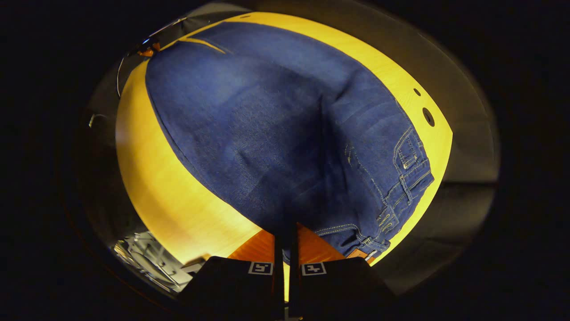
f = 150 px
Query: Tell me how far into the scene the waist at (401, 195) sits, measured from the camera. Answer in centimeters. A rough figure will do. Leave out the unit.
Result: 17
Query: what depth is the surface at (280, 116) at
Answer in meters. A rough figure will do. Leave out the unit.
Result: 0.15
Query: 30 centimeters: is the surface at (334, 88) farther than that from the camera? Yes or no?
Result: no
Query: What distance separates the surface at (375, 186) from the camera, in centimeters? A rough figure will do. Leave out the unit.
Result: 16
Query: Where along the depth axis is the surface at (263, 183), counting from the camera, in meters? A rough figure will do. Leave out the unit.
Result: 0.14
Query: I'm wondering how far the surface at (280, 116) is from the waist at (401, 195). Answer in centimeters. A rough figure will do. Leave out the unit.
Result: 22
